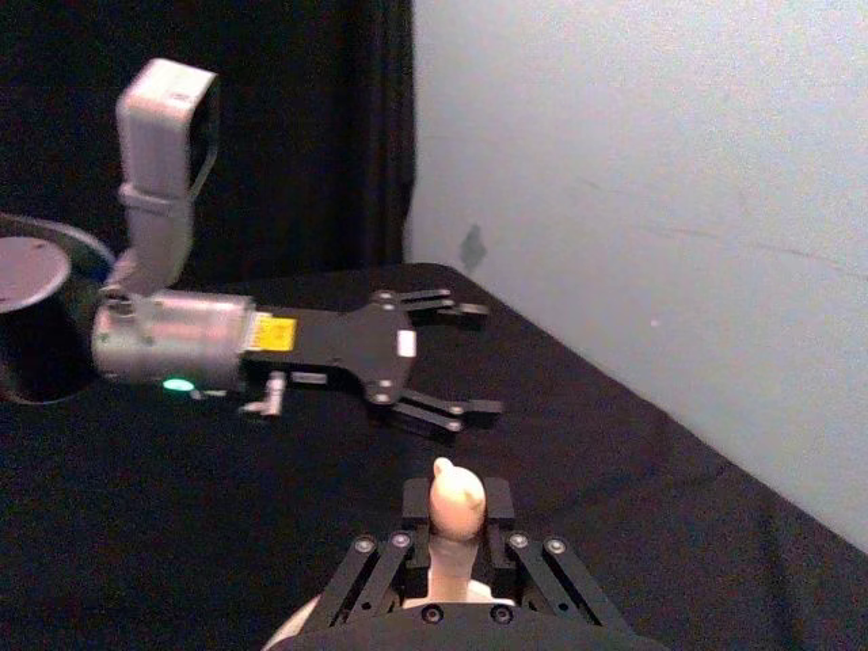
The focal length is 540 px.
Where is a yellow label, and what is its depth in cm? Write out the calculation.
Position in the image: (275, 332)
Opposite edges: (255, 331), (295, 337)
Size in pixels = √((295 − 255)² + (337 − 331)²) = 40 px
Physical size ≈ 2.3 cm
Depth = focal length × physical size ÷ size in pixels = 540 × 2.3 ÷ 40 = 31.1 cm
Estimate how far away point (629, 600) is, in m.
0.323
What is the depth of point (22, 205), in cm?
72.6
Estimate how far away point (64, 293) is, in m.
0.274
